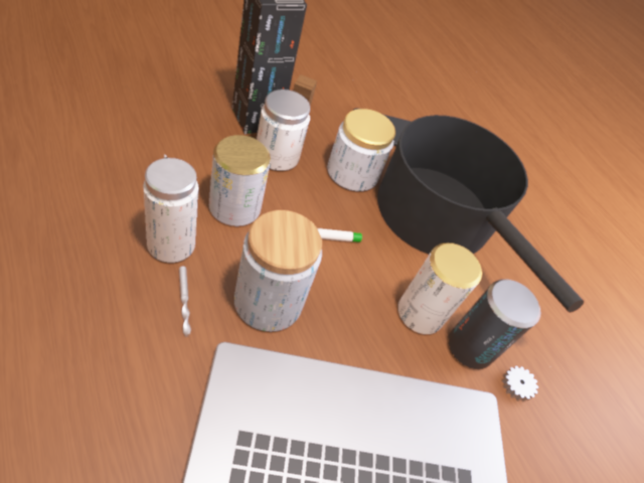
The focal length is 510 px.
Point (590, 440) appears at a camera distance of 64.7 cm.
The estimated depth of point (224, 252) from the camera is 69.9 cm.
The camera sees the can at (238, 179) at a depth of 65.4 cm.
From the viewpoint of this photo, point (576, 294) is 59.7 cm away.
Looking through the camera, the gear at (519, 383) is about 65.9 cm away.
From the gear at (519, 383) to the can at (238, 179) it is 44.4 cm.
The estimated depth of point (284, 4) from the camera is 69.5 cm.
